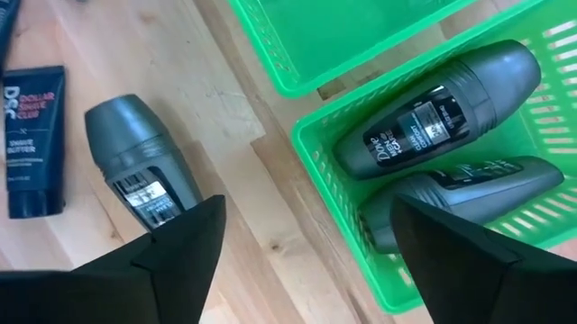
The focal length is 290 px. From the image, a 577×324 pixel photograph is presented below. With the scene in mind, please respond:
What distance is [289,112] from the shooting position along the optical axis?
0.645ft

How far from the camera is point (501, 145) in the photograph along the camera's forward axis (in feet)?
0.605

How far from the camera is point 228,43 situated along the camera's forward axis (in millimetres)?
194

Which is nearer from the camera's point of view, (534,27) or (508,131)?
(534,27)

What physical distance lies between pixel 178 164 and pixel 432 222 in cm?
14.4

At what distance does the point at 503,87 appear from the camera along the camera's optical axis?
0.480ft

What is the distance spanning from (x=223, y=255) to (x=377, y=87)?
0.153 m

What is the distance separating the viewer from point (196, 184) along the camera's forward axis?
8.12 inches

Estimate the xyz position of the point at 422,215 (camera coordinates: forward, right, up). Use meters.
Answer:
(0.087, 0.040, -0.016)

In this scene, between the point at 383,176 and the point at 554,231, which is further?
the point at 383,176

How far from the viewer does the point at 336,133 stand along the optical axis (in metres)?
0.188

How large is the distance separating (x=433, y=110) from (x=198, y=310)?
0.142 m

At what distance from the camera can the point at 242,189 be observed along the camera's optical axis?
0.205m

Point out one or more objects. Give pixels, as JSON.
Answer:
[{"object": "green bin", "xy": [396, 261]}]

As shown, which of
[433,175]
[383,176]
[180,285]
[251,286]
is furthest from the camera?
[251,286]

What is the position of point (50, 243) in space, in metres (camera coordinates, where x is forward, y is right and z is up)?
(0.217, -0.176, -0.061)

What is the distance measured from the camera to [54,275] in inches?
1.43

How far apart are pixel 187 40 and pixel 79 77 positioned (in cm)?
8.1
